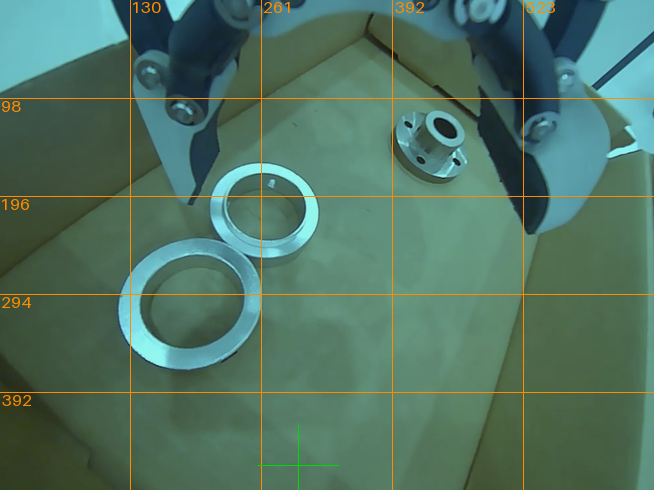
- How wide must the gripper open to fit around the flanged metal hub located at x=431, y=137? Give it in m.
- ~0.045 meters
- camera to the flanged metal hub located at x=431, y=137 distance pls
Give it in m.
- ~0.200 meters
